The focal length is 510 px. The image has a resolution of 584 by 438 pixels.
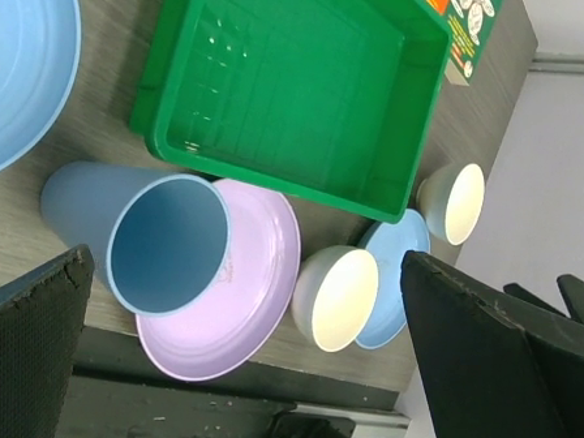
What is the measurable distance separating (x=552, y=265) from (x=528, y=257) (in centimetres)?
3.9

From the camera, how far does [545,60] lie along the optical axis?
100.6 cm

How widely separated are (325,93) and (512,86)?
548 mm

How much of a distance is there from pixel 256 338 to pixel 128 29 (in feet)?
1.073

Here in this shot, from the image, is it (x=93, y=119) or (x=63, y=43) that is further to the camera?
(x=93, y=119)

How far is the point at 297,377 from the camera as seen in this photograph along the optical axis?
671 mm

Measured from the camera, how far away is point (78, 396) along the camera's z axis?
426 millimetres

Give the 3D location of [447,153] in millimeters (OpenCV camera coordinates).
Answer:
(245, -104, 817)

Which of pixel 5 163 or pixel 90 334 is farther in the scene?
pixel 90 334

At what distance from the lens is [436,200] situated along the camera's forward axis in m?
0.722

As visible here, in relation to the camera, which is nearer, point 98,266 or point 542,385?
point 542,385

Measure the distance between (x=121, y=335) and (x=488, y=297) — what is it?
41.3cm

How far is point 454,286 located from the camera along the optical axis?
0.113 m

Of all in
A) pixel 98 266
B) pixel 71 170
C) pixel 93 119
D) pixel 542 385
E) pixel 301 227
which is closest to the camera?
pixel 542 385

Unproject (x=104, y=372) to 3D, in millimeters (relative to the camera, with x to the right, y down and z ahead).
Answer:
(-167, 137, 455)

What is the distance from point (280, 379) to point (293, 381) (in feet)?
0.095

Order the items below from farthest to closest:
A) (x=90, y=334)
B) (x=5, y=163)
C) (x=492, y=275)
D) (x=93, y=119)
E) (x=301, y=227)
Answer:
(x=492, y=275), (x=301, y=227), (x=90, y=334), (x=93, y=119), (x=5, y=163)

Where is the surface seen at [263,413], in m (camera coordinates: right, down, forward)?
(-0.034, 0.233, 0.623)

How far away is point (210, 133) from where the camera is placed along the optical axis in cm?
45.4

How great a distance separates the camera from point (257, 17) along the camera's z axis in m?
0.461

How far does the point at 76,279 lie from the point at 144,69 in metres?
0.300

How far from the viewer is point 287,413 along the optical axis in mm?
649

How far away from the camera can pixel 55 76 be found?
1.063ft
